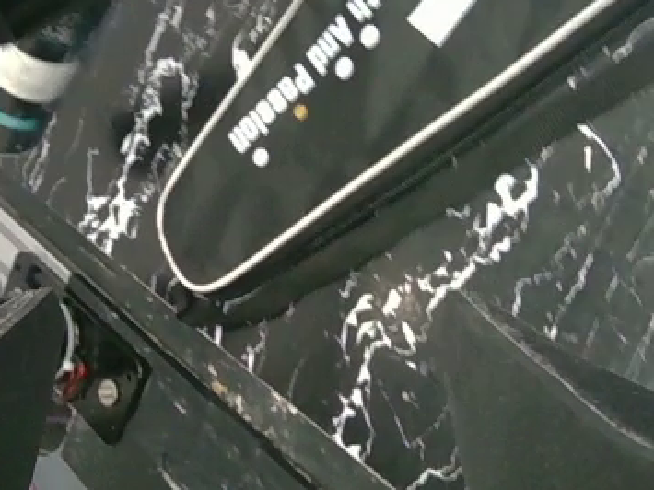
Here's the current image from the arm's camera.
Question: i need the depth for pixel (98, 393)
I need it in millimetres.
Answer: 591 millimeters

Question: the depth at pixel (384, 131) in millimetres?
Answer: 447 millimeters

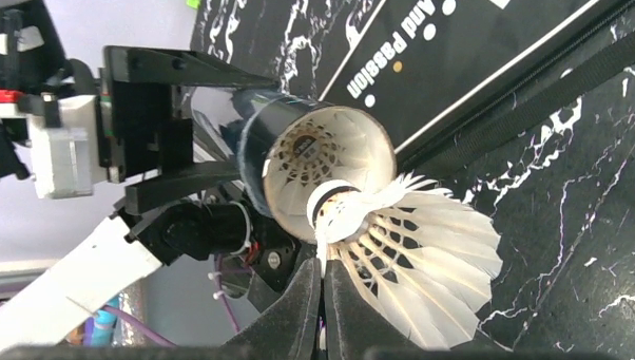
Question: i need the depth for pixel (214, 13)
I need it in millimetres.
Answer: 647 millimeters

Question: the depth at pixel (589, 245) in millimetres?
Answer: 296 millimeters

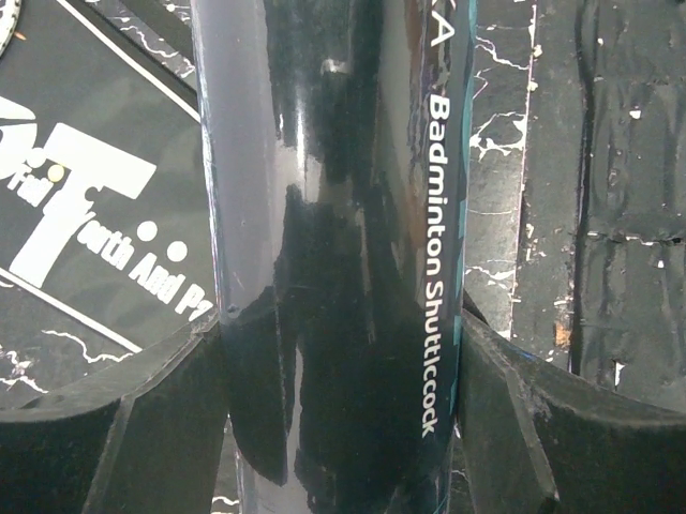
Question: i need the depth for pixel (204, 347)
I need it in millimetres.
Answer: 108 millimeters

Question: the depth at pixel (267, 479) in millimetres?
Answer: 113 millimeters

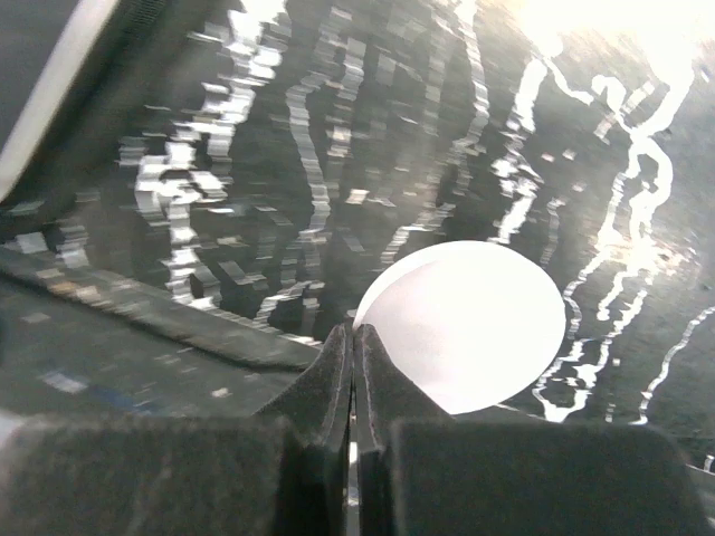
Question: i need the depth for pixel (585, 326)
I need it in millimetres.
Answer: 226 millimeters

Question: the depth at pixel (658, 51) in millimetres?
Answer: 181 millimeters

